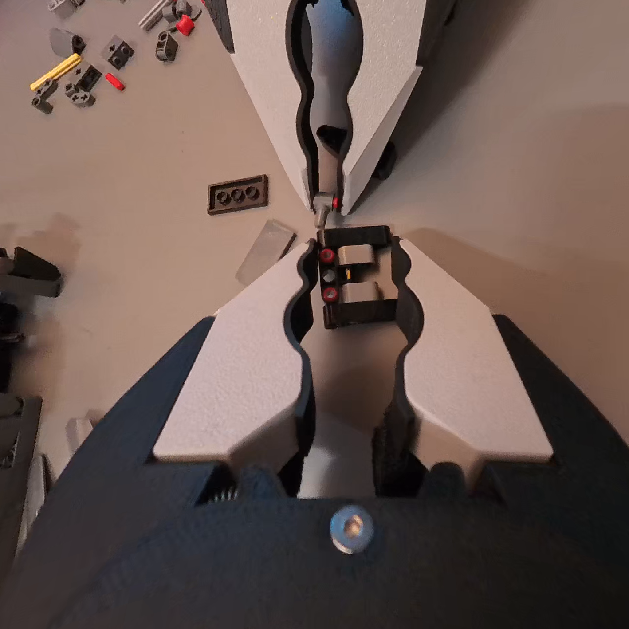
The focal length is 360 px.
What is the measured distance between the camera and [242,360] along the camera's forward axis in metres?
0.084

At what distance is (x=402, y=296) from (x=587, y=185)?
0.093 m

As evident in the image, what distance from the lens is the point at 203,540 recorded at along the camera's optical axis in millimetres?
53

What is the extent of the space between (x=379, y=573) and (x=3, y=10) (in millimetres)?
427

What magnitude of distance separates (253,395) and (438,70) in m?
0.165

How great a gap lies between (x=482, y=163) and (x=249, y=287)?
0.111m

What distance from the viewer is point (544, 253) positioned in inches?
4.98

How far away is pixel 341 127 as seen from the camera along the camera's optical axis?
16.5cm

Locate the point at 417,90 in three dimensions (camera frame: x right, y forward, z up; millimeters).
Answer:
(49, 153, 106)

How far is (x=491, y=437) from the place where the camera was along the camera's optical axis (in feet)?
0.209

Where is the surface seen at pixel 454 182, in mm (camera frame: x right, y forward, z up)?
(61, 142, 57)

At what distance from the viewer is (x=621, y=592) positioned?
0.043m

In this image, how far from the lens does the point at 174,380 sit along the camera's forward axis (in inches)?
3.20

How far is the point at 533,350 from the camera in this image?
78mm

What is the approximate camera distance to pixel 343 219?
6.24 inches

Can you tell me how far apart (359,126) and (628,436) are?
140mm

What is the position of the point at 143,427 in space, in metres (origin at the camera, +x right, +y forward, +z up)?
(-0.031, 0.073, -0.020)
